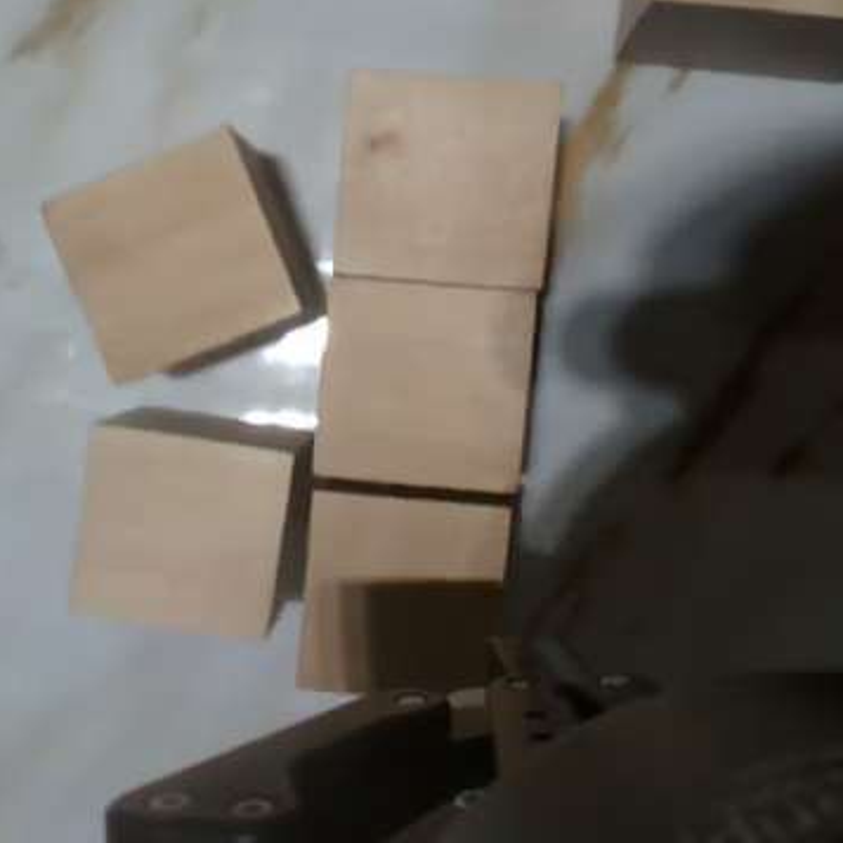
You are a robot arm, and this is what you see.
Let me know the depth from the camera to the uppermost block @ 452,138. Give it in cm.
The uppermost block @ 452,138 appears at a camera distance of 24.6cm.

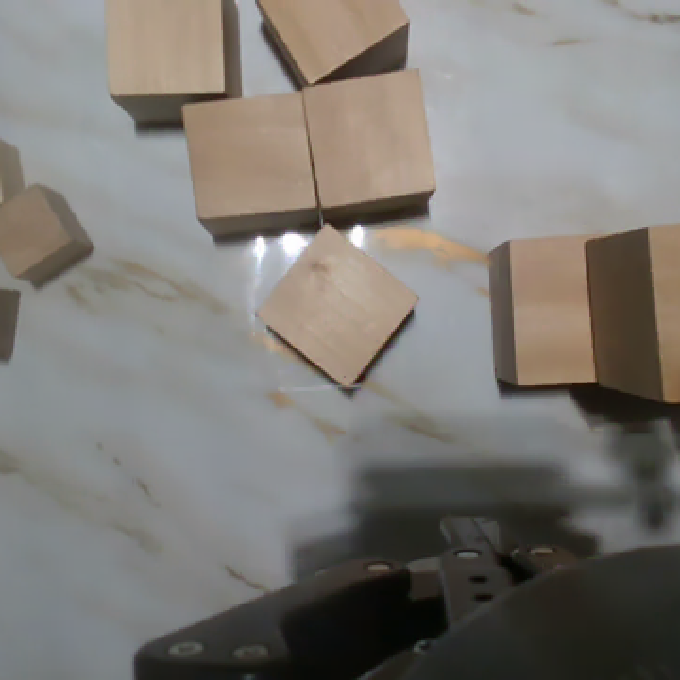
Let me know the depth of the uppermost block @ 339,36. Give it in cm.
The uppermost block @ 339,36 appears at a camera distance of 33.9cm.

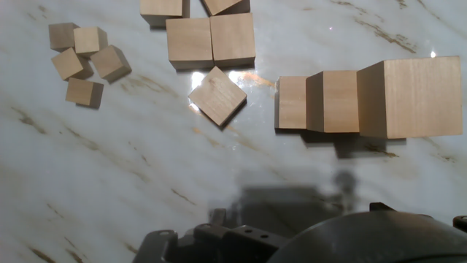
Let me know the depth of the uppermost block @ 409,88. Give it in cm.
The uppermost block @ 409,88 appears at a camera distance of 25.4cm.

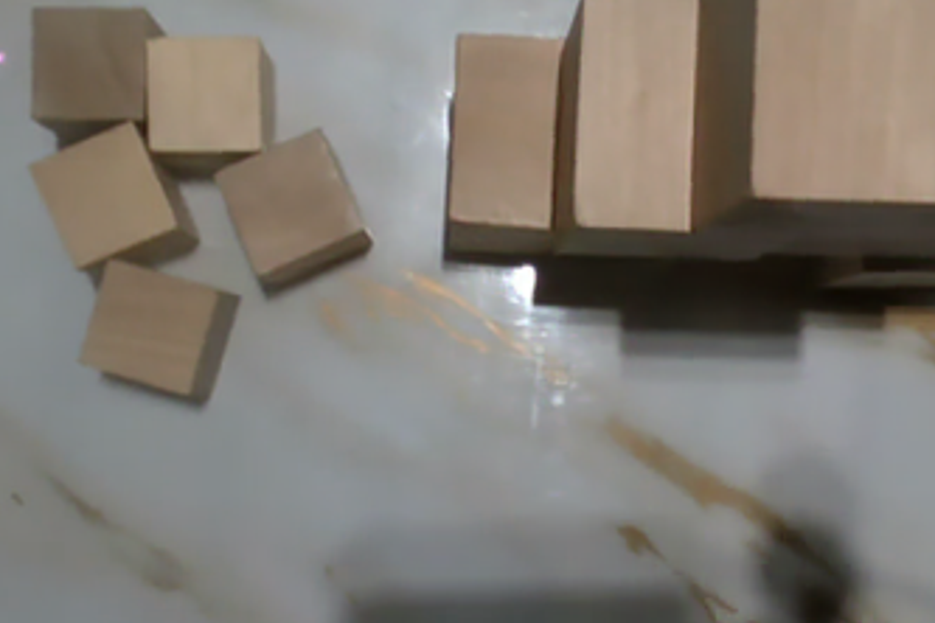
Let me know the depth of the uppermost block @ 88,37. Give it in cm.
The uppermost block @ 88,37 appears at a camera distance of 32.8cm.

